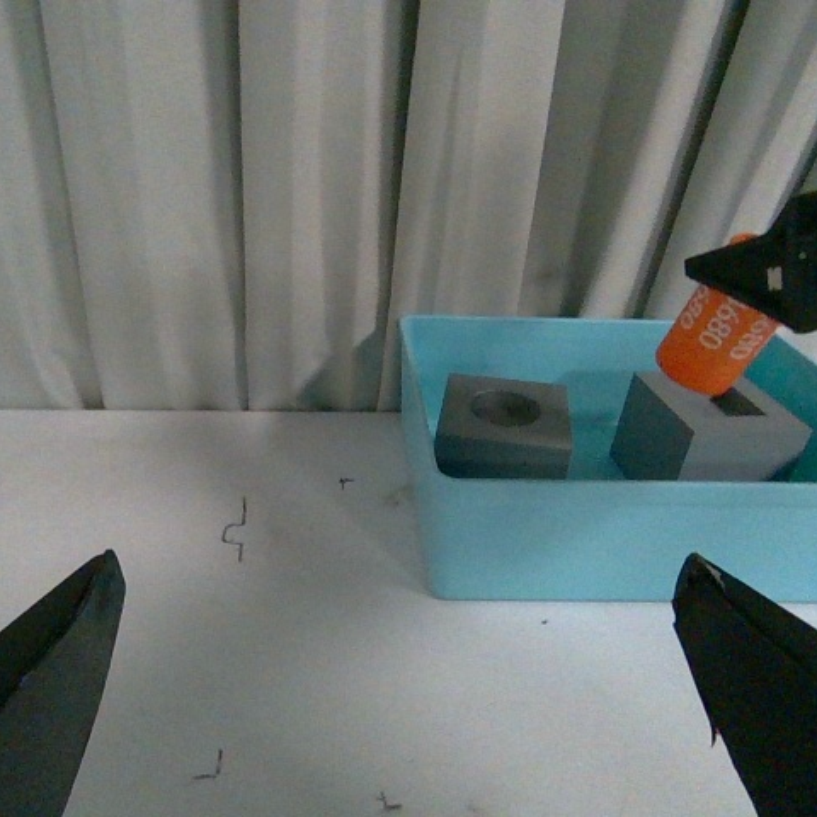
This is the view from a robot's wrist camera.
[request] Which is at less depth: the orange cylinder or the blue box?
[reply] The orange cylinder
